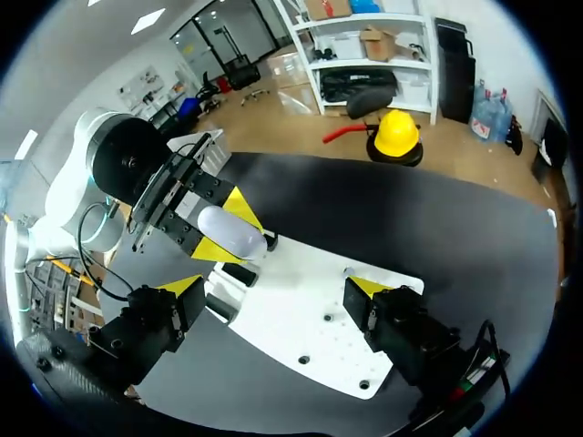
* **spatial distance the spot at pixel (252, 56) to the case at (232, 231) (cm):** 449.5
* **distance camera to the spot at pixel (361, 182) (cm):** 29.8
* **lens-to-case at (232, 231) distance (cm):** 12.9
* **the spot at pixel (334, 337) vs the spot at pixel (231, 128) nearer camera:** spot at pixel (334, 337)
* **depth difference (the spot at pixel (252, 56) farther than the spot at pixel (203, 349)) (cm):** 286.4
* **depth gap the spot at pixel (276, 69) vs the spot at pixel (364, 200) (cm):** 126.2
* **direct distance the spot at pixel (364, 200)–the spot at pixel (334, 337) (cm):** 19.9
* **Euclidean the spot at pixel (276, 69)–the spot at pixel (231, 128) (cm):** 111.8
